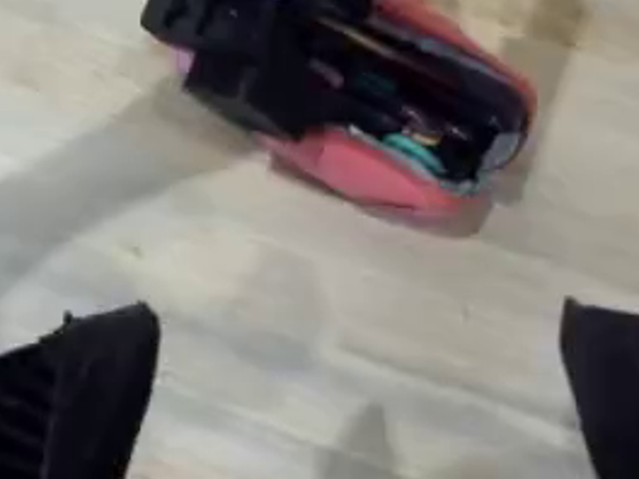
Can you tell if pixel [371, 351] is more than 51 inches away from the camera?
No.
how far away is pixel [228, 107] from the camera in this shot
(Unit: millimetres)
I'd say 409 millimetres.
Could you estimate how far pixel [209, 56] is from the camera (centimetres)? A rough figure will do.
Its depth is about 39 centimetres.
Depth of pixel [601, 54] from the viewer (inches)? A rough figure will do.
Its depth is about 22 inches.
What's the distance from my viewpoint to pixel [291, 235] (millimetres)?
It's roughly 539 millimetres from the lens.
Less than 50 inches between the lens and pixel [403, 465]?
Yes.
